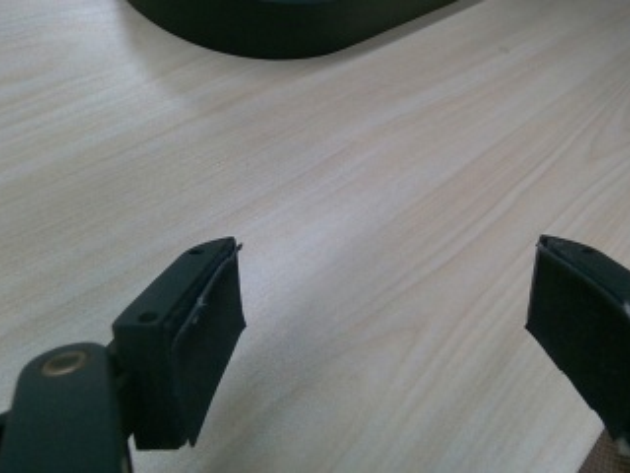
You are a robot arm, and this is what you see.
**Is point 304,328 further back in the scene than point 615,270?
A. Yes
B. No**
A

**Point 621,322 further away than point 235,75?
A. Yes
B. No**
B

**Taking 500mm as the threshold, is point 205,56 beyond it from the camera?
A. Yes
B. No**
B

**What depth would a depth sensor at the camera report for point 174,276?
A. 84mm
B. 353mm
C. 723mm
D. 172mm**
A

**From the camera, how far is point 542,194?
A. 118mm
B. 317mm
C. 193mm**
C

